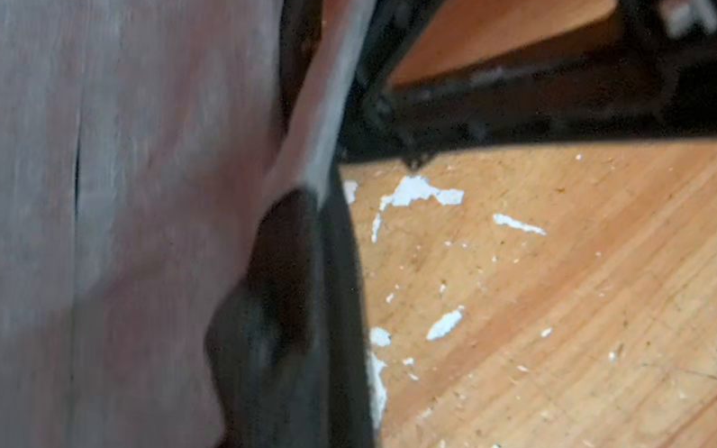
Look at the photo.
- What is the distance between the camera and the surface at (625, 375)?
- roughly 22.8cm
- Quick one: depth of the surface at (710, 385)?
- roughly 23.5cm
- Work out how far the surface at (450, 278) is from the camera's viewpoint.
- roughly 22.6cm
- Let me know the depth of the surface at (421, 26).
- roughly 13.1cm
- Guess how far the surface at (453, 327) is from the lens.
- roughly 21.9cm
- Give the depth of the surface at (692, 241) relative to the camera.
- roughly 25.7cm
- From the surface at (450, 278), how far is the surface at (52, 0)?
- roughly 15.6cm
